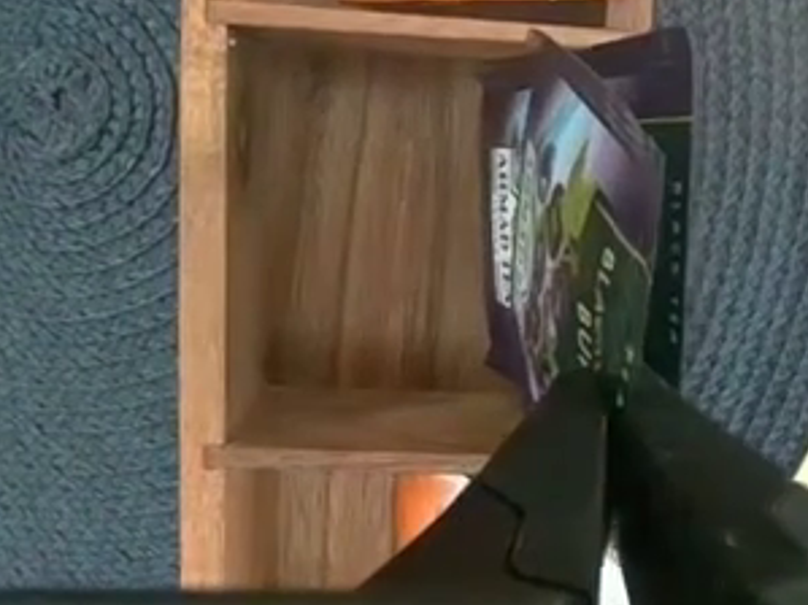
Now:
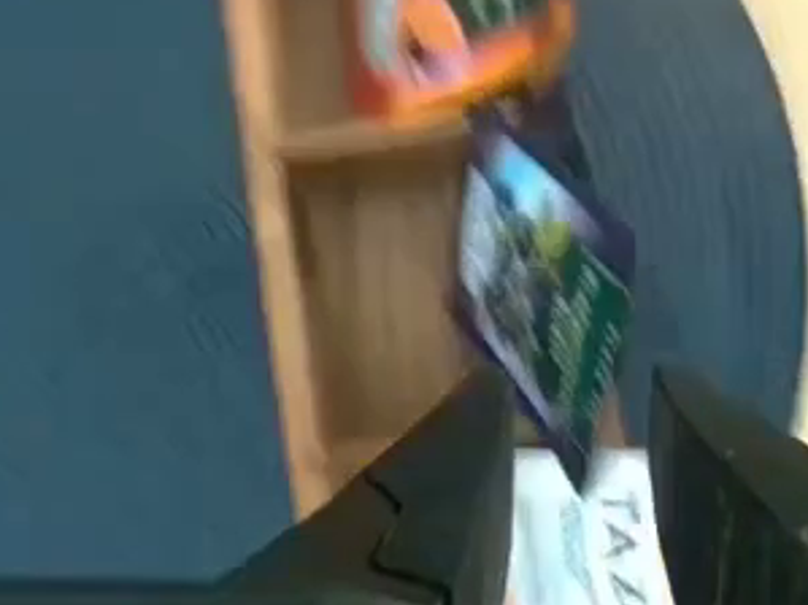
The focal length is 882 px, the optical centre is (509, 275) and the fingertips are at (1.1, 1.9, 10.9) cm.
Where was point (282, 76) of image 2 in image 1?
out of view
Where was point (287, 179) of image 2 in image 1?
[236, 50]
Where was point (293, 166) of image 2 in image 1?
[248, 34]
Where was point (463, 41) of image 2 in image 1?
out of view
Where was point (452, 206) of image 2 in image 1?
[463, 120]
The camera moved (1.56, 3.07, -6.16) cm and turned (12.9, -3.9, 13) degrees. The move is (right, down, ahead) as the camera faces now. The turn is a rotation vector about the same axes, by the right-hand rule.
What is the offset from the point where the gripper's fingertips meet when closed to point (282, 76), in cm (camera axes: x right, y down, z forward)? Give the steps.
Match in image 1: out of view, so can't triangulate
Depth ~ 25.1 cm
Right of the camera = (x - centre x) * depth / focal length = (282 - 509) * 25.1 / 882 = -6.5 cm
Down from the camera = (y - centre y) * depth / focal length = (76 - 275) * 25.1 / 882 = -5.7 cm
Offset = (right, down, depth) - fingertips = (-6.5, -5.7, 25.1) - (1.1, 1.9, 10.9) = (-7.6, -7.6, 14.2) cm
Between the fingers? no
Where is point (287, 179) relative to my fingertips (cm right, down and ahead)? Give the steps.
Match in image 1: (236, 50)
Lens distortion: small
With the camera's turn undone = (236, 50) rotated by (-12.9, 3.9, -13) degrees = (286, 311)
Disparity in y = 311 - 179 = 132 px
Pixels from centre = 311 - 275 = 36 px
Depth = (focal length * move down - pixels from centre * move ahead) / disparity = (882 * 3.07 - 36 * (-6.16)) / 132 = (2707.74 - (-221.76)) / 132 = 2929.5 / 132 = 22.2 cm
Right of the camera = (x - centre x) * depth / focal length = (287 - 509) * 22.2 / 882 = -5.6 cm
Down from the camera = (y - centre y) * depth / focal length = (179 - 275) * 22.2 / 882 = -2.4 cm
Offset = (right, down, depth) - fingertips = (-5.6, -2.4, 22.2) - (1.1, 1.9, 10.9) = (-6.7, -4.3, 11.3) cm
Between the fingers? no
